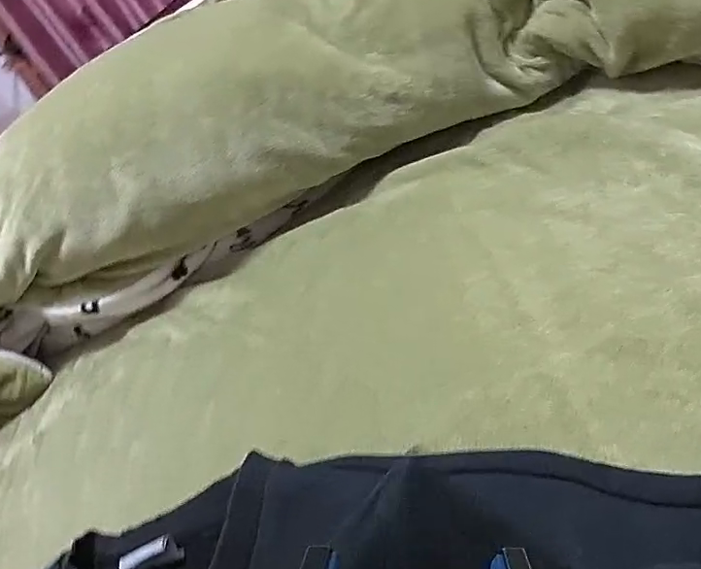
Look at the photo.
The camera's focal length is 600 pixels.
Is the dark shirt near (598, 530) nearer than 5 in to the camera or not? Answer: No
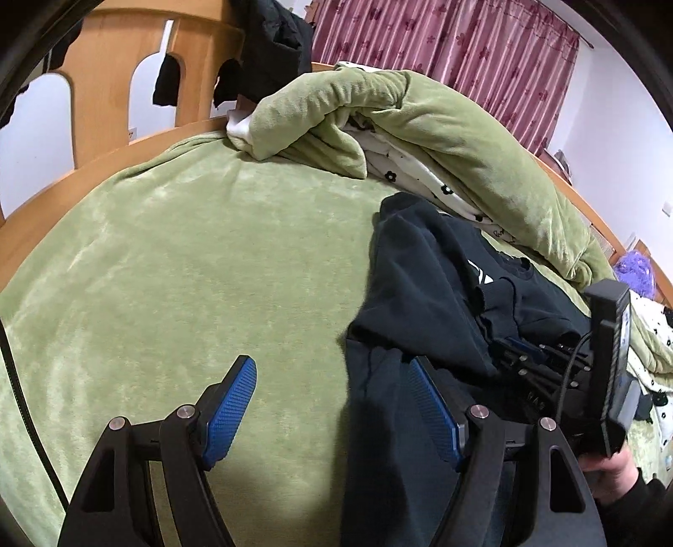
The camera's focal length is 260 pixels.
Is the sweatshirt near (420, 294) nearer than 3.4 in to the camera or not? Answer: No
